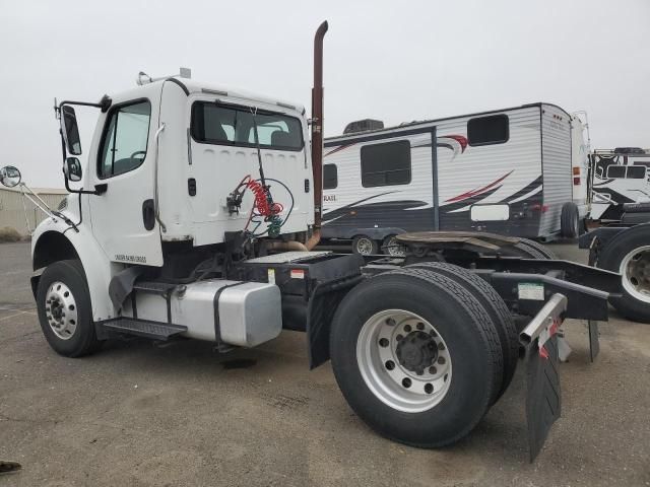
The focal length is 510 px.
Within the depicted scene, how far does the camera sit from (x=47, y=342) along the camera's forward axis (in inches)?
228

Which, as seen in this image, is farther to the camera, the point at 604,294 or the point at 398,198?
the point at 398,198

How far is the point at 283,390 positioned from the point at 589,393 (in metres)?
2.35

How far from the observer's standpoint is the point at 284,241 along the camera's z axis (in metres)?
5.41

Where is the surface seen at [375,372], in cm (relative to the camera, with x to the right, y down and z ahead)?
(33, 84, 332)

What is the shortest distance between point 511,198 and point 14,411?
8304 millimetres

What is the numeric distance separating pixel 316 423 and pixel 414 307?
1.15 meters

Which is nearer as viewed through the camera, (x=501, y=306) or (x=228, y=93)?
(x=501, y=306)

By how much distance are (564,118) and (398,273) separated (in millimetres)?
8263

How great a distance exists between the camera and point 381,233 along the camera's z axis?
11.1 metres

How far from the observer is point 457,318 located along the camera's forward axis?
2875 mm

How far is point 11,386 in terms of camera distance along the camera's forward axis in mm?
4469

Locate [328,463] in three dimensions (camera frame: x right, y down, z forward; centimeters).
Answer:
(2, 129, 300)

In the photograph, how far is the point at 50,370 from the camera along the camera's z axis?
4816 millimetres

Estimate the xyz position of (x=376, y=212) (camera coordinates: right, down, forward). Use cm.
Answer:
(113, -68, 1123)

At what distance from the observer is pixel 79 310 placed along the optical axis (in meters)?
4.91

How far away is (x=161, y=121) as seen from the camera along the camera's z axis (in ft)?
13.9

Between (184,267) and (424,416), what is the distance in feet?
8.89

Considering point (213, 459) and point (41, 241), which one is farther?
point (41, 241)

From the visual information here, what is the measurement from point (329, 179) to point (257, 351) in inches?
283

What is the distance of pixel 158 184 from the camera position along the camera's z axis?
4246 millimetres

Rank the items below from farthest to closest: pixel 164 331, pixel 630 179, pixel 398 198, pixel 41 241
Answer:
pixel 630 179, pixel 398 198, pixel 41 241, pixel 164 331

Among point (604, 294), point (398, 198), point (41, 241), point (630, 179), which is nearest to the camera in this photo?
point (604, 294)
